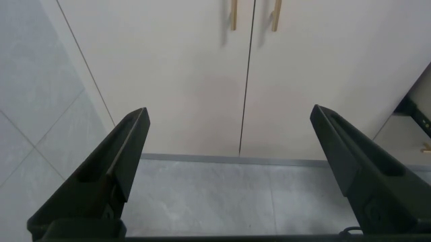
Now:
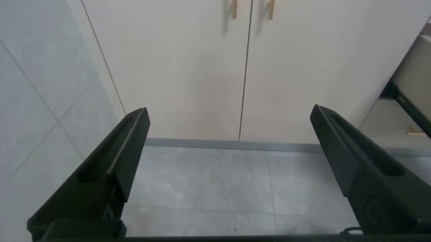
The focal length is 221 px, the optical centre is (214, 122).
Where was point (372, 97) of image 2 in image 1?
[386, 112]
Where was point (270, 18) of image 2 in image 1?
[274, 30]
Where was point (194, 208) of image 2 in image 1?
[191, 231]
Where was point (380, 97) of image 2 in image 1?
[395, 113]
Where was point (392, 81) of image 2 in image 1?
[409, 97]
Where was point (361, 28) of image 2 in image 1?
[377, 40]
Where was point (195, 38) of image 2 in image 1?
[190, 51]
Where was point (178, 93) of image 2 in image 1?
[173, 108]
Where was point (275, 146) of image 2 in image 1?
[277, 160]
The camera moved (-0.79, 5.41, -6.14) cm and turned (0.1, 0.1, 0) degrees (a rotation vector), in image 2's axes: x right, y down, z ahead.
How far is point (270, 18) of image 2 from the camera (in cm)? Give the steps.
Same point in image 1: (274, 30)
Lens distortion: small
Without the rotation = (274, 30) rotated by (-0.1, -0.1, 0) degrees = (274, 30)
Disparity in y = 30 − 18 = 12 px
Pixels from centre = 30 − 122 = -92 px
Depth = (focal length × move down − pixels from centre × move ahead) ÷ disparity = (221 × 5.41 − (-92) × (-6.14)) ÷ 12 = (1195.61 − 564.88) ÷ 12 = 630.73 ÷ 12 = 52.6 cm
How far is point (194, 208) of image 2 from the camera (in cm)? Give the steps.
Same point in image 1: (191, 231)
Lens distortion: small
Without the rotation = (191, 231) rotated by (-0.1, -0.1, 0) degrees = (191, 231)
Disparity in y = 231 − 208 = 23 px
Pixels from centre = 231 − 122 = 109 px
Depth = (focal length × move down − pixels from centre × move ahead) ÷ disparity = (221 × 5.41 − 109 × (-6.14)) ÷ 23 = (1195.61 − (-669.26)) ÷ 23 = 1864.87 ÷ 23 = 81.1 cm
